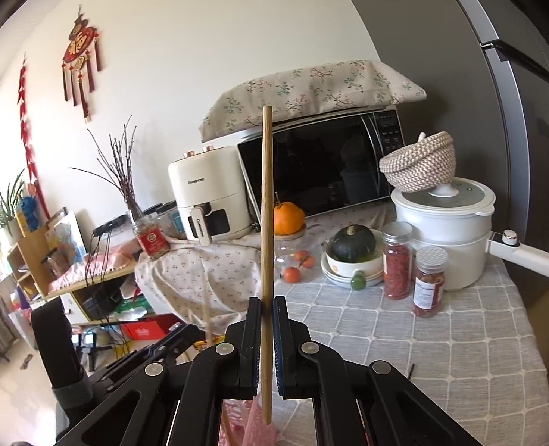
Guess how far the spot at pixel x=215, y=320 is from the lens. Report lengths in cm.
70.1 cm.
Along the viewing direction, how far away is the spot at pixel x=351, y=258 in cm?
46.5 cm.
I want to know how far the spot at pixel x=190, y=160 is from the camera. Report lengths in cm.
63.2 cm.
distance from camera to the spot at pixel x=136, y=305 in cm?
76.8 cm.
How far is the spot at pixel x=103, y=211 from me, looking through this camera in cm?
94.9 cm.
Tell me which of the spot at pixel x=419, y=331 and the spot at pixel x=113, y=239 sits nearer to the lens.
The spot at pixel x=419, y=331.
